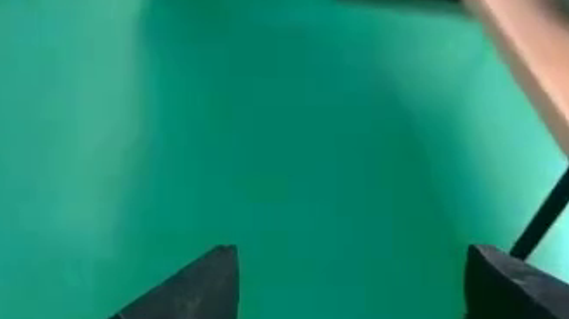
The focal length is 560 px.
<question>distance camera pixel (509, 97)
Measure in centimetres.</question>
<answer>roughly 53.4 cm</answer>
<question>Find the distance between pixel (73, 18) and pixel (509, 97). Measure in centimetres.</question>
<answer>roughly 40.4 cm</answer>
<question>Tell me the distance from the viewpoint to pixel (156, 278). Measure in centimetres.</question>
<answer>roughly 31.7 cm</answer>
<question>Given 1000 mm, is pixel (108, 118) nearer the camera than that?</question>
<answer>yes</answer>
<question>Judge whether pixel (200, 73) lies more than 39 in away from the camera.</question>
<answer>no</answer>
